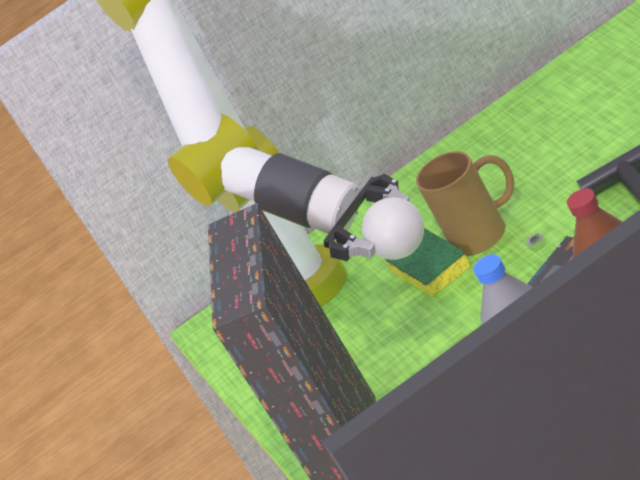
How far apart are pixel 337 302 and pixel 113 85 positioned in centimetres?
37.6

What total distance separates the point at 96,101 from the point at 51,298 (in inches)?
86.69

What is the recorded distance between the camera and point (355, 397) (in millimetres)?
2423

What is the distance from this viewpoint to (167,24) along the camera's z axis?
2447mm

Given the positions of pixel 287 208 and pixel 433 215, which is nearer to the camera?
pixel 287 208

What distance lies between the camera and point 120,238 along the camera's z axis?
9.045 feet

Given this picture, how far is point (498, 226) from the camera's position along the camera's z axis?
264.0 centimetres

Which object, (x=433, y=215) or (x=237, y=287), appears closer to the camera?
(x=237, y=287)

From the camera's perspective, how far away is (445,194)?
259.1 centimetres

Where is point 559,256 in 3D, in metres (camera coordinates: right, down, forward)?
(0.269, 0.019, 2.500)

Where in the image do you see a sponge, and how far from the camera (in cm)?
(431,264), 262.3 cm

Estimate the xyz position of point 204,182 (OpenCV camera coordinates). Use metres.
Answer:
(-0.126, -0.063, 2.434)

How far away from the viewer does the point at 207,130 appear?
2.448 m

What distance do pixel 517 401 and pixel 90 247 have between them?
322.8cm

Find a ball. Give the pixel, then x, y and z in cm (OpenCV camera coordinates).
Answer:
(393, 228), at (7.8, -1.2, 235.5)

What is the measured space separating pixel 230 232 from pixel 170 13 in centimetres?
27.6

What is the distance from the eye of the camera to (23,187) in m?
5.274

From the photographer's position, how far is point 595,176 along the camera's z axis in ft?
8.560

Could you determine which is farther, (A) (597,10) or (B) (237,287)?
(A) (597,10)
